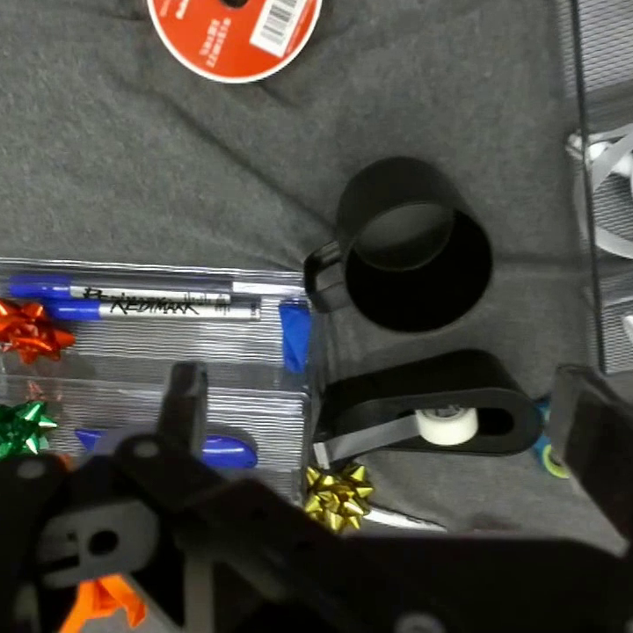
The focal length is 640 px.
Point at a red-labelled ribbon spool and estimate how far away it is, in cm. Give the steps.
Position in the image: (218, 44)
Endpoints: (162, 42), (307, 42)
Span in pixels = 307 - 162 = 145 px
Physical span ≈ 8.4 cm
Distance = focal length · physical span / span in pixels = 640 · 8.4 / 145 = 37.1 cm
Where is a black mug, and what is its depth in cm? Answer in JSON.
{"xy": [408, 241], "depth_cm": 41.2}
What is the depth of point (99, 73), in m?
0.404
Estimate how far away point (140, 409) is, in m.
0.513
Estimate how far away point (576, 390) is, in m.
0.148
